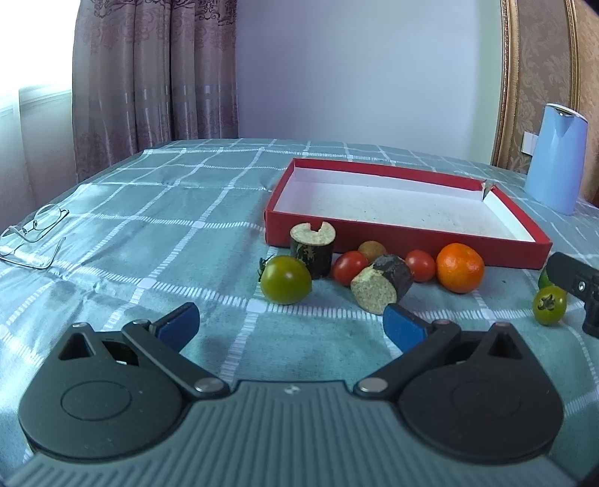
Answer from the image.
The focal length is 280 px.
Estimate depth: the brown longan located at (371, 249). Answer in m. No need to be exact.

Depth: 0.22 m.

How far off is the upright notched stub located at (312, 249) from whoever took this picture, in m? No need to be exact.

I'd say 0.20 m.

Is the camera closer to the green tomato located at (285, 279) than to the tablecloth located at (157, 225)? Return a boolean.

true

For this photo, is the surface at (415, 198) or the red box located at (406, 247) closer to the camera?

It's the red box located at (406, 247).

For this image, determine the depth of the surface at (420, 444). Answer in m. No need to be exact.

0.04 m or so.

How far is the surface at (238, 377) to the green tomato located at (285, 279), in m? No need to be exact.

The distance is about 0.07 m.

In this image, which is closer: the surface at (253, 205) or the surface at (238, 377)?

The surface at (238, 377) is in front.

